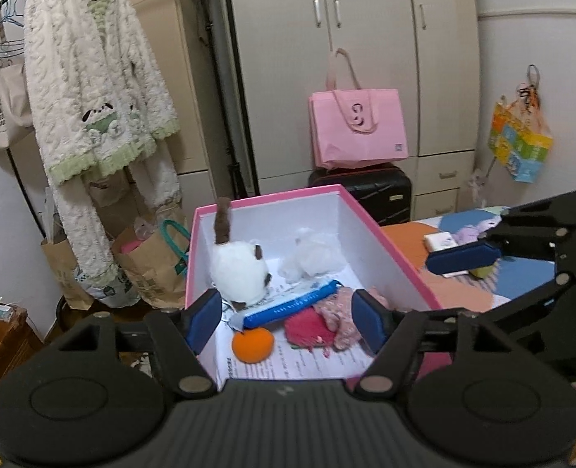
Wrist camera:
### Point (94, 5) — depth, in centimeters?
57.2 cm

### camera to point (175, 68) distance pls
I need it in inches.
38.4 in

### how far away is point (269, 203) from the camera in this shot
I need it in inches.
16.4 in

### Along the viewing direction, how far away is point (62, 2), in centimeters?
45.2 cm

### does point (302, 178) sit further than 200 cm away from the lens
Nope

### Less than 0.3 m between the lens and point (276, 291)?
Nope

